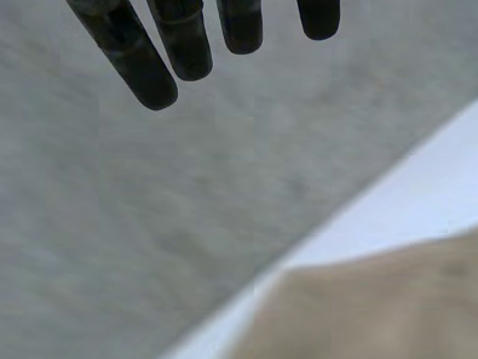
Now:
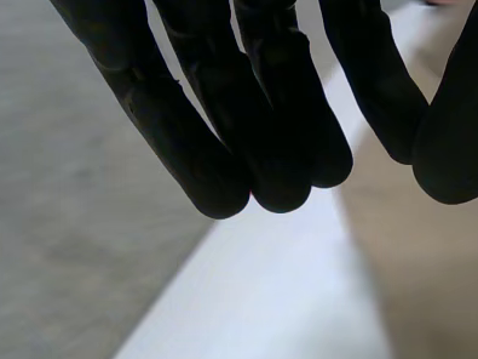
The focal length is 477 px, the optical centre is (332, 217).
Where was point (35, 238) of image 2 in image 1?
[159, 227]
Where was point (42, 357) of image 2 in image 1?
[139, 325]
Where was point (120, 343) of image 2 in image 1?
[199, 331]
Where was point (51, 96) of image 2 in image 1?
[201, 113]
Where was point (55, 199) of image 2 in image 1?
[182, 198]
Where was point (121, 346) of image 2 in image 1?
[200, 333]
